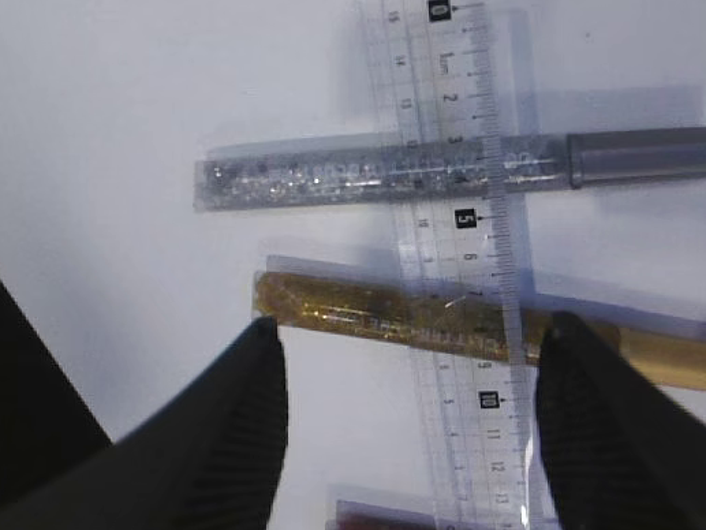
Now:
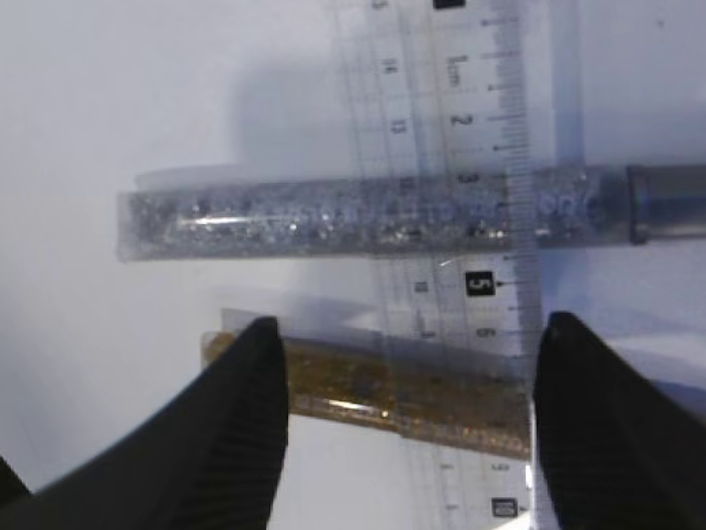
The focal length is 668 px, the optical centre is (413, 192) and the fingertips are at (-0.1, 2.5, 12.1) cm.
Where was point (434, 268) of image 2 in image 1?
[432, 208]
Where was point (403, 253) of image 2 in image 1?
[409, 198]
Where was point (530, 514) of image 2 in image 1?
[509, 404]
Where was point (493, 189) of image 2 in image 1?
[473, 147]
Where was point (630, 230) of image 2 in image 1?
[569, 177]
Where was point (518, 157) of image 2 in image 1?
[490, 123]
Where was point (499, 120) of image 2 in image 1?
[475, 97]
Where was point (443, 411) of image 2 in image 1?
[439, 322]
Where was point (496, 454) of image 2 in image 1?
[481, 355]
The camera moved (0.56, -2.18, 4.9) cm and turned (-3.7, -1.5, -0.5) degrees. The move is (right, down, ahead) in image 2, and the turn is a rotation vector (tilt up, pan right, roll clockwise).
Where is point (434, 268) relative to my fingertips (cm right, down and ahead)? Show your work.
Same point in image 1: (432, 208)
Lens distortion: small
Corrected for the turn = (432, 208) rotated by (3.7, 1.5, 0.5) degrees = (450, 165)
Disparity in y = 165 - 268 = -103 px
Pixels from centre = 165 - 192 = -27 px
Depth = (focal length * move down - pixels from centre * move ahead) / disparity = (668 * (-2.18) - (-27) * 4.9) / (-103) = (-1456.24 - (-132.3)) / (-103) = -1323.94 / (-103) = 12.9 cm
Right of the camera = (x - centre x) * depth / focal length = (434 - 413) * 12.9 / 668 = 0.4 cm
Down from the camera = (y - centre y) * depth / focal length = (268 - 192) * 12.9 / 668 = 1.5 cm
From the fingertips = (right, down, depth) - fingertips = (0.4, 1.5, 12.9) - (-0.1, 2.5, 12.1) = (0.5, -1.0, 0.8) cm
Between the fingers? maybe
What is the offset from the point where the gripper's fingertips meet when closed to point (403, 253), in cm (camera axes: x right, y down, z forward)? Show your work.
Same point in image 1: (409, 198)
Lens distortion: small
Corrected for the turn = (409, 198) rotated by (3.7, 1.5, 0.5) degrees = (427, 155)
Disparity in y = 155 - 253 = -98 px
Pixels from centre = 155 - 192 = -37 px
Depth = (focal length * move down - pixels from centre * move ahead) / disparity = (668 * (-2.18) - (-37) * 4.9) / (-98) = (-1456.24 - (-181.3)) / (-98) = -1274.94 / (-98) = 13.0 cm
Right of the camera = (x - centre x) * depth / focal length = (403 - 413) * 13.0 / 668 = -0.2 cm
Down from the camera = (y - centre y) * depth / focal length = (253 - 192) * 13.0 / 668 = 1.2 cm
From the fingertips = (right, down, depth) - fingertips = (-0.2, 1.2, 13.0) - (-0.1, 2.5, 12.1) = (-0.1, -1.3, 0.9) cm
Between the fingers? maybe
